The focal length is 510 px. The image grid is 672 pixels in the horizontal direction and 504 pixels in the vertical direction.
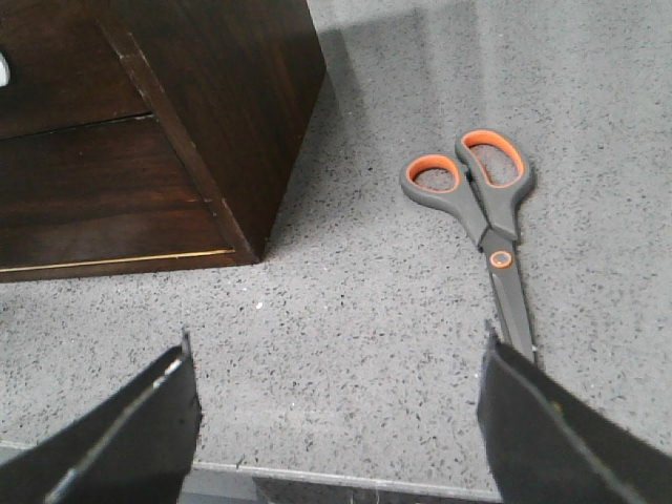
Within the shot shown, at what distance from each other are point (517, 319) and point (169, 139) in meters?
0.20

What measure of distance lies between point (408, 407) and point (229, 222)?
14.8 cm

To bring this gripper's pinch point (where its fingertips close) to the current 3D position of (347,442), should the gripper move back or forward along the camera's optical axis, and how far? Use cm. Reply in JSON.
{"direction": "forward", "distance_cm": 11.7}

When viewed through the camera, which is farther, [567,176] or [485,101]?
[485,101]

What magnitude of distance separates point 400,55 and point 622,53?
18.4cm

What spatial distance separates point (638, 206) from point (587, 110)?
0.321 feet

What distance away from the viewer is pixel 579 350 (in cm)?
23.4

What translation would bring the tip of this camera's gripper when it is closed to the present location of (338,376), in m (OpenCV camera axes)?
(-0.001, 0.036, 0.142)

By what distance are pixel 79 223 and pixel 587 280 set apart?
0.984ft

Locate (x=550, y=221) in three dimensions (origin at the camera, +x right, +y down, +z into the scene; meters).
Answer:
(0.119, -0.011, 0.291)

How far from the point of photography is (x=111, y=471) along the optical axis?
0.07m

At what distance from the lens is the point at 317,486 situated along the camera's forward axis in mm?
231

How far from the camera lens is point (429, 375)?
0.25 meters

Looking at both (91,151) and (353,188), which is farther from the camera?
(353,188)

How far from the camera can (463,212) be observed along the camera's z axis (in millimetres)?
302

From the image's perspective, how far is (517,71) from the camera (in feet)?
1.34

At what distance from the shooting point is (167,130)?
0.861 feet

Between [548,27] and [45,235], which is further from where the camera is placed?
[548,27]

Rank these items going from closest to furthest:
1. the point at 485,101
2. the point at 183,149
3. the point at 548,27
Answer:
the point at 183,149 → the point at 485,101 → the point at 548,27

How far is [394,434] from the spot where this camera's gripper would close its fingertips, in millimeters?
128

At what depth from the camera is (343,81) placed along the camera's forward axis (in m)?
0.48

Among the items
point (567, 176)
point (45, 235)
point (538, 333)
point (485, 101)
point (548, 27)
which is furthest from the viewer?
point (548, 27)

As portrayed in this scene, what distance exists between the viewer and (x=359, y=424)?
238 millimetres

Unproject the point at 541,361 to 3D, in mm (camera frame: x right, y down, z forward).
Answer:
(91, 55, 235)

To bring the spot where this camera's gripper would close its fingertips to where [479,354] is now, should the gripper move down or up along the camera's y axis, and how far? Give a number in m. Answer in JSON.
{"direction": "down", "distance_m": 0.022}

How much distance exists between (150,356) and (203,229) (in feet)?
0.26

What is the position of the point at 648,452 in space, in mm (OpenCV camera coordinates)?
(44, 30, 73)
